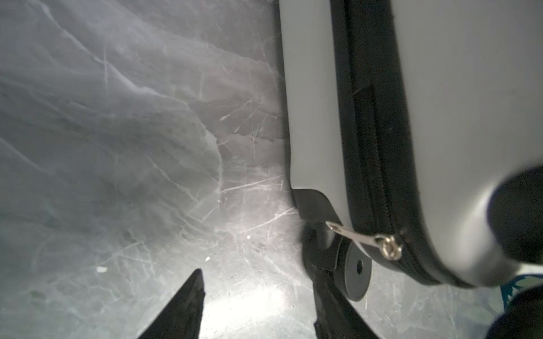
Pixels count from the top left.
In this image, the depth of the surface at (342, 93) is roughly 12.1 cm.
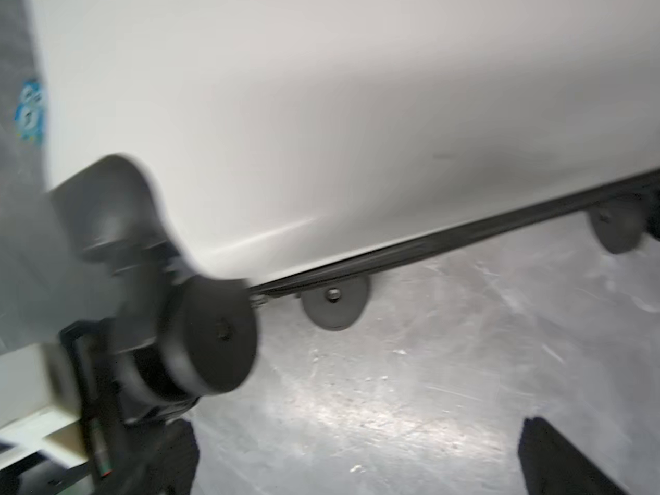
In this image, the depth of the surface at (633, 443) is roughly 25.3 cm.
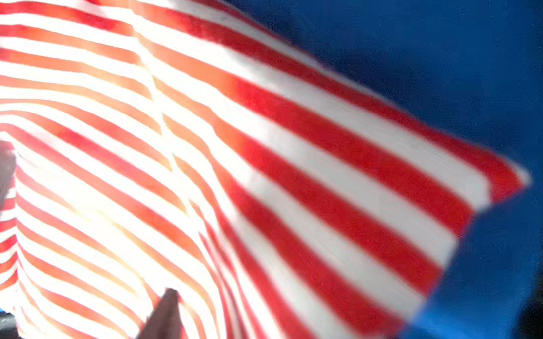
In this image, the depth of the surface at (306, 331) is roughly 7.4 cm.
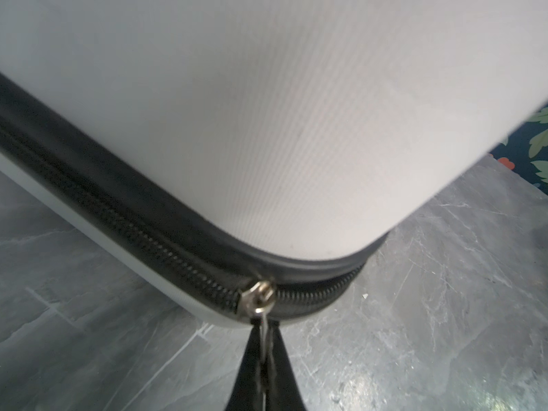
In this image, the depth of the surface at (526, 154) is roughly 46.1 cm.
